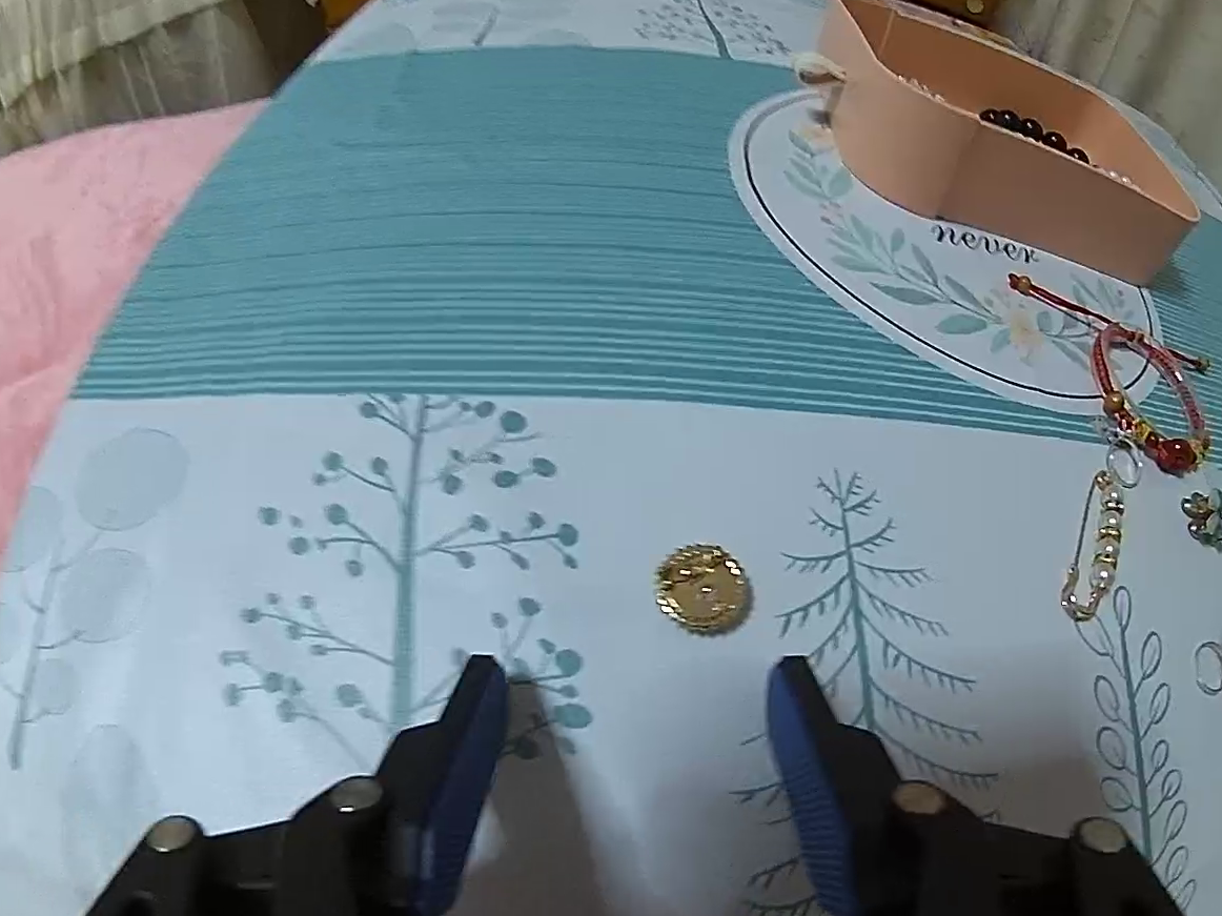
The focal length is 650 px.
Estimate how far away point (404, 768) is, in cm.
8.4
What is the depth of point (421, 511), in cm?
14.5
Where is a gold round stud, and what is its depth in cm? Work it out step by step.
Location: (698, 583)
Edge pixels: (655, 588), (749, 588)
Apparent size = 749 − 655 = 94 px
True size ≈ 2.1 cm
Depth = focal length × true size ÷ apparent size = 650 × 2.1 ÷ 94 = 14.5 cm
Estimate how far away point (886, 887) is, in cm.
6.5
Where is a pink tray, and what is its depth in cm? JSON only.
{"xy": [921, 150], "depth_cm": 19.2}
